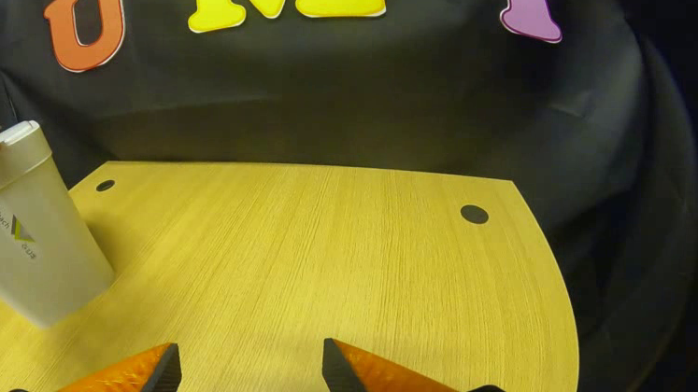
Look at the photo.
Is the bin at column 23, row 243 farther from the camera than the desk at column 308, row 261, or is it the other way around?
The desk
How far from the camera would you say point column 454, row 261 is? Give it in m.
Roughly 0.410 m
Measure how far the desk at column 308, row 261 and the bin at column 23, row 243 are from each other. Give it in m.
Roughly 0.373 m
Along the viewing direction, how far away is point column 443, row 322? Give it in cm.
Roughly 31.7 cm
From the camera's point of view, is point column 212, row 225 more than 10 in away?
Yes
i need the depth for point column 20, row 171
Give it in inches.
Roughly 6.3 in
